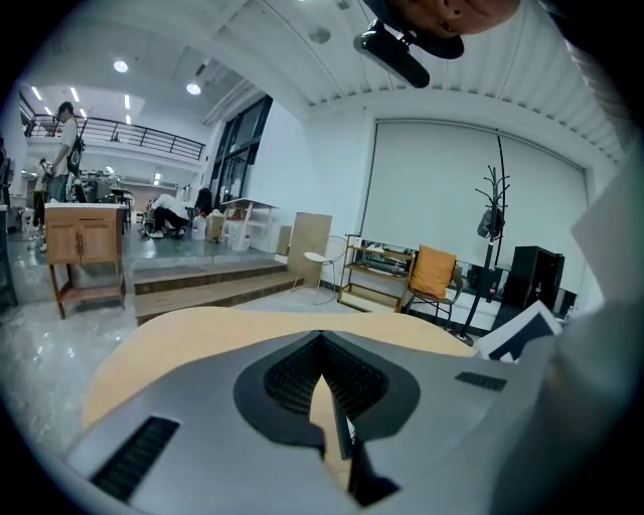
Question: Of the surface at x=256, y=241 and the surface at x=436, y=266, which lies nearer to the camera?
Answer: surface at x=436, y=266

Question: Point to the orange chair.
Answer: x=433, y=274

Question: The table at x=200, y=332 is how far from the camera (centimetres)? Just the number.
Answer: 31

